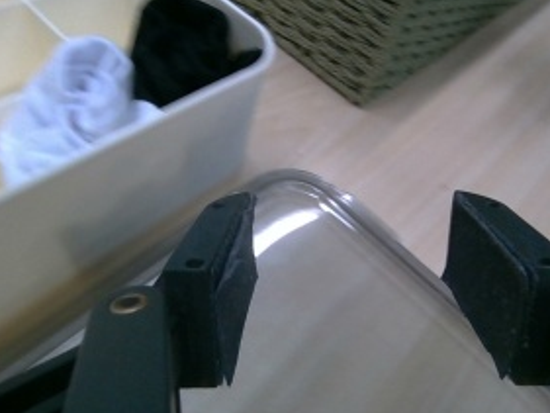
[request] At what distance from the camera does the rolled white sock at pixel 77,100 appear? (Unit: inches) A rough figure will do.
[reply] 7in from the camera.
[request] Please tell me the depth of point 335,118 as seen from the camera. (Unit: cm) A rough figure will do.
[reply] 28cm or so.
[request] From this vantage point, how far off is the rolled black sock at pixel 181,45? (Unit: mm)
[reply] Its depth is about 194mm.
